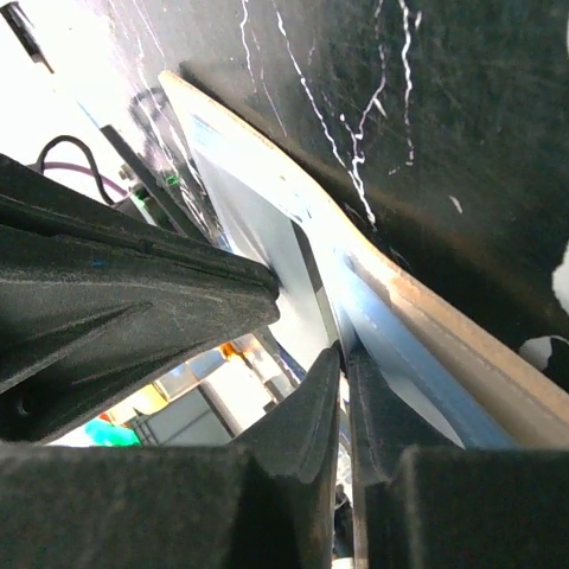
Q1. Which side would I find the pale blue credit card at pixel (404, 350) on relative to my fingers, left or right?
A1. Right.

